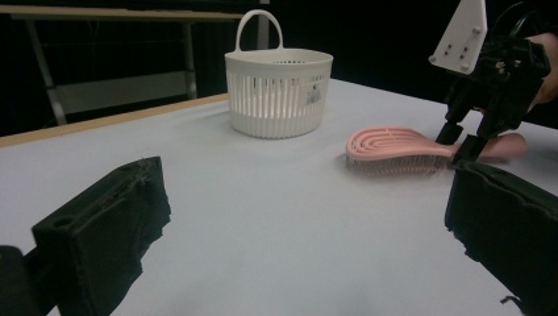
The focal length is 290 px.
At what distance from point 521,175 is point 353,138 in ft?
0.669

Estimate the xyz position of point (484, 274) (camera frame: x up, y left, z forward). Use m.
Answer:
(-0.083, -0.147, 0.202)

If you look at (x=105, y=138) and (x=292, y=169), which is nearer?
(x=292, y=169)

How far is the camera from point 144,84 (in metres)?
1.692

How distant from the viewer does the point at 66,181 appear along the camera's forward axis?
0.281 metres

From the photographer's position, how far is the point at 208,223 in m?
0.237

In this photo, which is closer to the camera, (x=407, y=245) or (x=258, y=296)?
(x=258, y=296)

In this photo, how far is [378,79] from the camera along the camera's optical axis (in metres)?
1.336

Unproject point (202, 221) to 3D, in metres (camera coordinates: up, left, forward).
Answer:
(-0.053, 0.064, 0.238)

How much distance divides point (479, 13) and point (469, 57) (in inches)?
1.56

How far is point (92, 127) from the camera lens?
1.345 ft

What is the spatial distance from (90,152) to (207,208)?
188mm

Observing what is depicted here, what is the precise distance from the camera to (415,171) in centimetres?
33.1

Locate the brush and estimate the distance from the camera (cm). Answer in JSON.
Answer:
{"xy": [395, 144], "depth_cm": 33.0}

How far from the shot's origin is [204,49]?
210.4 centimetres

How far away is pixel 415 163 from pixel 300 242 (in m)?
0.201

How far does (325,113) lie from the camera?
1.638 ft

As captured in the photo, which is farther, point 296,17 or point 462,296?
point 296,17
